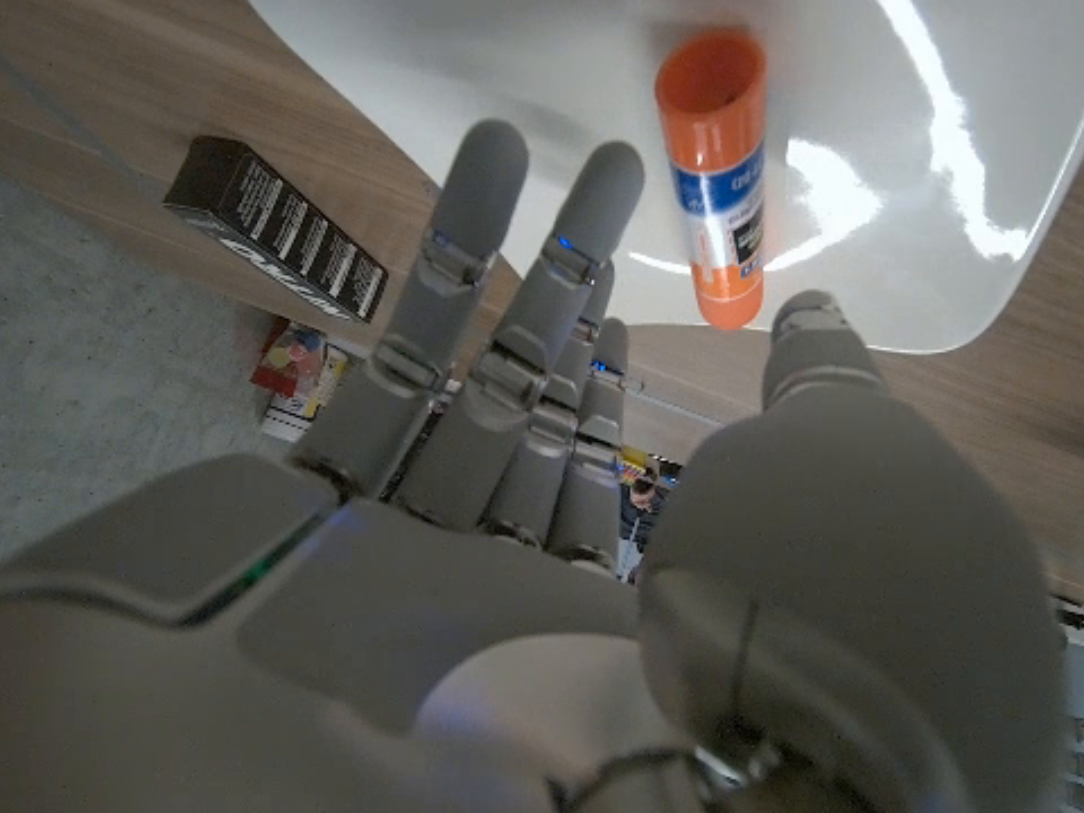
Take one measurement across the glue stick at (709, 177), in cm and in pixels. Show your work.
Physical size: about 2.4 cm
Edge pixels: (674, 177), (762, 179)
Size in the image = sqrt((762 - 674)^2 + (179 - 177)^2) = 88 px
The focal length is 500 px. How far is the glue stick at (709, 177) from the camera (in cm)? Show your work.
Distance = focal length * physical size / size in the image = 500 * 2.4 / 88 = 13.6 cm
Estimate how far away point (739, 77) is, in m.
0.12
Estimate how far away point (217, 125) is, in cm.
27.0
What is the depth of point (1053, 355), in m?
0.21
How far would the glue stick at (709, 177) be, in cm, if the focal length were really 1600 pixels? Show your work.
Distance = focal length * physical size / size in the image = 1600 * 2.4 / 88 = 43.6 cm
